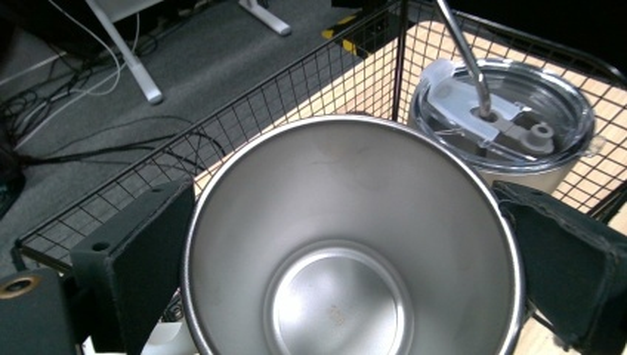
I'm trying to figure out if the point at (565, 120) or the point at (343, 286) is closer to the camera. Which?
the point at (343, 286)

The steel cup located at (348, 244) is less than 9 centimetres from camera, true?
no

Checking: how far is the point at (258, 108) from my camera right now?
about 131.0 centimetres

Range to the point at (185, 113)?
about 142.8 centimetres

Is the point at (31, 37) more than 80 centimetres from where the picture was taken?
yes

